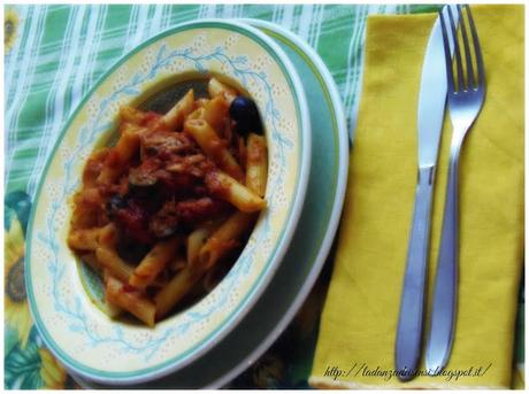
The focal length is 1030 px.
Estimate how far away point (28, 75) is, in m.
0.766
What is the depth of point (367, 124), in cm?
57.6
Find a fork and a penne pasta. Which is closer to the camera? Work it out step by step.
Fork: pixel (450, 232), depth: about 52.3 cm
Penne pasta: pixel (170, 202), depth: about 58.5 cm
Depths: 52.3 < 58.5
Answer: fork
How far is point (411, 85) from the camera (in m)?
0.572
